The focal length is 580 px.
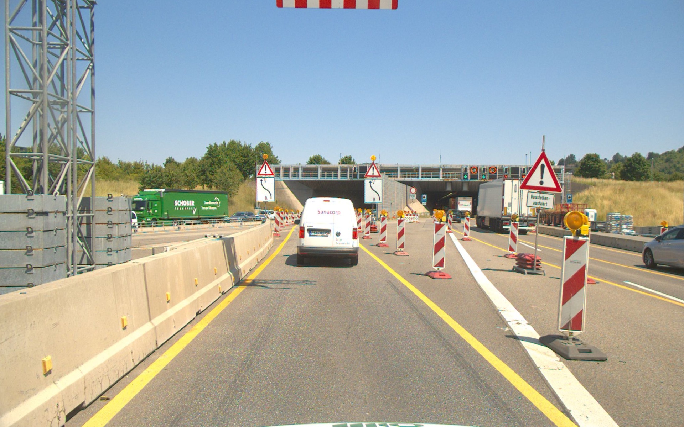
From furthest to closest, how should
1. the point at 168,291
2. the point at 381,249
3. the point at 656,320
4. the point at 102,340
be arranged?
the point at 381,249 → the point at 656,320 → the point at 168,291 → the point at 102,340

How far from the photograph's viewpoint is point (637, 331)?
25.2ft

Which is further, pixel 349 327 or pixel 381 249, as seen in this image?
pixel 381 249

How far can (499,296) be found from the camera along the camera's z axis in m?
10.9

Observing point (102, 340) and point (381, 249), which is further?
point (381, 249)

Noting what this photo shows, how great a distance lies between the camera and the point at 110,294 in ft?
16.5

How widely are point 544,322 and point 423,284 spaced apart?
4046 mm

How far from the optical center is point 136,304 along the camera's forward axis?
5.64 meters

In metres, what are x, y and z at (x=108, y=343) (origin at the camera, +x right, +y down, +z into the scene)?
(-2.04, 1.09, 4.92)

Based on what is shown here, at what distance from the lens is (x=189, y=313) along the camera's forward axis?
24.6 feet

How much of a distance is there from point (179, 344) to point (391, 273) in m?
8.31

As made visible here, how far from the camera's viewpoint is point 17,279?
7.70 metres

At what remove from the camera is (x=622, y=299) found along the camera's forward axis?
35.6ft

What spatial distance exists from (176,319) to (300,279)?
5889mm

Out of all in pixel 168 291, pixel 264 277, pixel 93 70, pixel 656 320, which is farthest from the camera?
pixel 264 277

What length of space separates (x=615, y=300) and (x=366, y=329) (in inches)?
224

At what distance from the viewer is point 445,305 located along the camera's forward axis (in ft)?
30.9

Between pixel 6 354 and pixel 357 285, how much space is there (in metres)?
8.61

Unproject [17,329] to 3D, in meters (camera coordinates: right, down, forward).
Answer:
(-2.03, 0.70, 3.54)

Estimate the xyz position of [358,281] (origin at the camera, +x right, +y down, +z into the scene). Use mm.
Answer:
(227, 1470, 12334)

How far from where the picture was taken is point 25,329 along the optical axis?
359 cm

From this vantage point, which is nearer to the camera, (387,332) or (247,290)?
(387,332)

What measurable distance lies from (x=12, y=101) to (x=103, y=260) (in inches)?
125
